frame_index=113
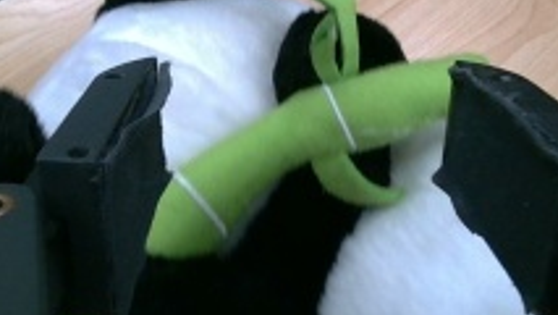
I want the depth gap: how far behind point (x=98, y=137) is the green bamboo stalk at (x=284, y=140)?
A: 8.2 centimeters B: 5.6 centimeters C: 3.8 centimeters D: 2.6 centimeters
A

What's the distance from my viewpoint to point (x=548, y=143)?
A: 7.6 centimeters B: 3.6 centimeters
A

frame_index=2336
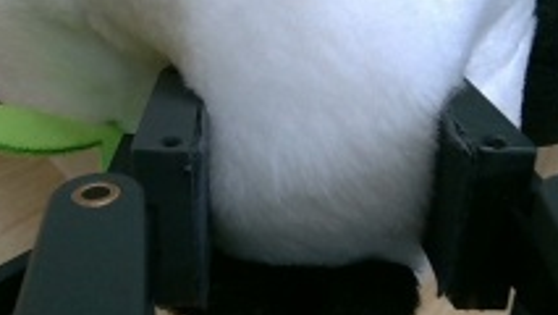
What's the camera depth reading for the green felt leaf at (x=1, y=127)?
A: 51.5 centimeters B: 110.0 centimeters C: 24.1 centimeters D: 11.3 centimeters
D

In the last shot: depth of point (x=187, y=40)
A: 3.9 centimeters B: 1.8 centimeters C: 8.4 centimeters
C

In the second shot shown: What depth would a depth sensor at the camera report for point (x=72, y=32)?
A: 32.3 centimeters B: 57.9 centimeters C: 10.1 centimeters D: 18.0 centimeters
C

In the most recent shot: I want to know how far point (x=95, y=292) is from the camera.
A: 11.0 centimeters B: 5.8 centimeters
B

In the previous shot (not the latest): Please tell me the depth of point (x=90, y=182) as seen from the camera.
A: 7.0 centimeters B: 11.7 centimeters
A

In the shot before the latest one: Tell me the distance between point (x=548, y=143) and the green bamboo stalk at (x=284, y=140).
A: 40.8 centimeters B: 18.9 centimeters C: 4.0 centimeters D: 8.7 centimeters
D

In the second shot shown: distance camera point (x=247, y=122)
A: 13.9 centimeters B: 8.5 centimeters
B

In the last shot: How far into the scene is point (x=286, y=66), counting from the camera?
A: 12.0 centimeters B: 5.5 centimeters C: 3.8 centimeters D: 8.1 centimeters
D

